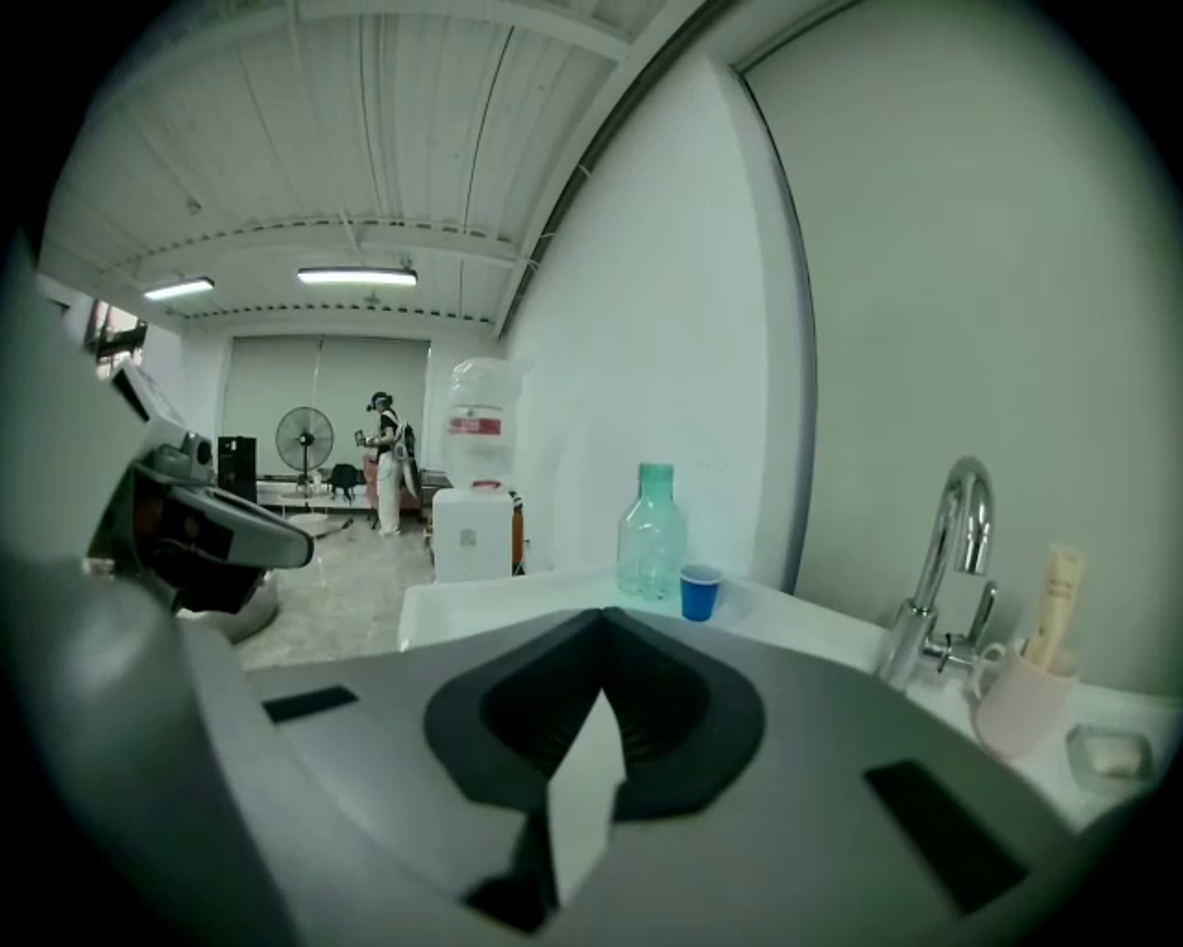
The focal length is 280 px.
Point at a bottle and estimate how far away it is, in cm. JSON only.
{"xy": [651, 541], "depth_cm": 46.6}
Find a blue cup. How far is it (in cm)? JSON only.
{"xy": [699, 579], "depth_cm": 40.4}
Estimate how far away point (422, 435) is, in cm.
361.5
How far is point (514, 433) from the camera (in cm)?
107.2
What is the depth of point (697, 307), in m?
0.555
